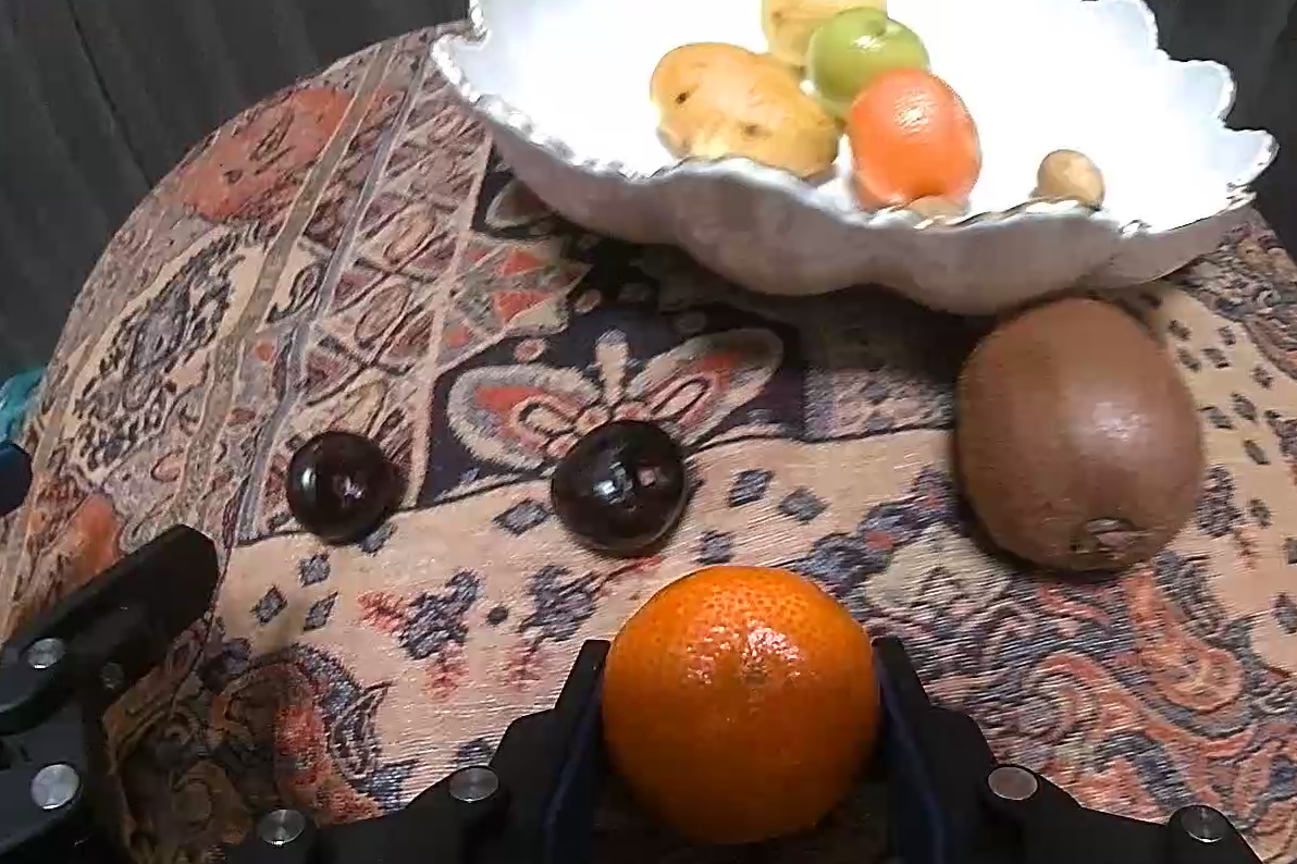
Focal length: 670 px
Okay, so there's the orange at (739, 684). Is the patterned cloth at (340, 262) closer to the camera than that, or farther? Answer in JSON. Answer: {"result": "farther"}
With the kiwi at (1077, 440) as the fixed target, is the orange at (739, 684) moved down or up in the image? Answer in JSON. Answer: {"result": "up"}
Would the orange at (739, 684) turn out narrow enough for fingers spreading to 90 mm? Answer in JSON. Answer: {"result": true}
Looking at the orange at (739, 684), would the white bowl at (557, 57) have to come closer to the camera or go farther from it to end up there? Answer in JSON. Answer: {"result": "closer"}
